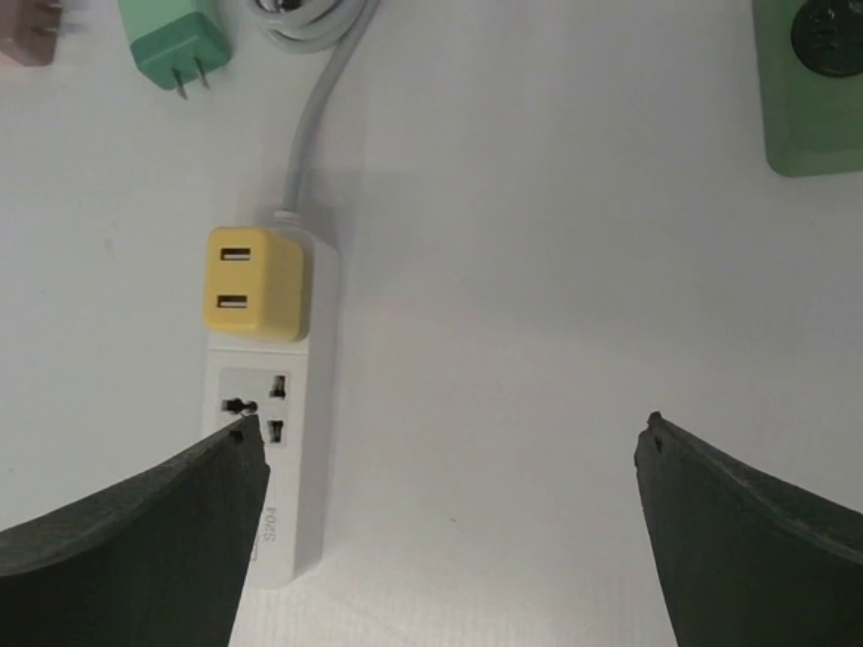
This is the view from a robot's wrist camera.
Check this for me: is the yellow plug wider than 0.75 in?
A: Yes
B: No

A

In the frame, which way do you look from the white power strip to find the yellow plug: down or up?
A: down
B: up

B

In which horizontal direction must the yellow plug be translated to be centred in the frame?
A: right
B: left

A

